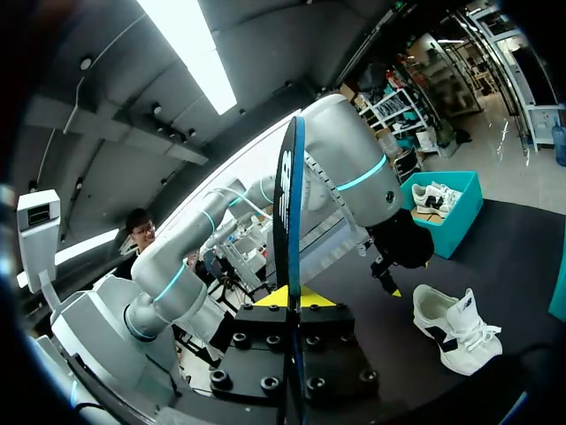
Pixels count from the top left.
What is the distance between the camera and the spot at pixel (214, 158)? About 4359 millimetres
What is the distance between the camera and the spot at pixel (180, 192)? About 4363 millimetres
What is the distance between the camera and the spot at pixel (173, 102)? About 2031 millimetres
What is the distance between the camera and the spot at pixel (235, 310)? About 1697 millimetres
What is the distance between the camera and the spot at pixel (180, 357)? About 2444 millimetres
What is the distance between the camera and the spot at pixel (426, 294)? About 330 millimetres
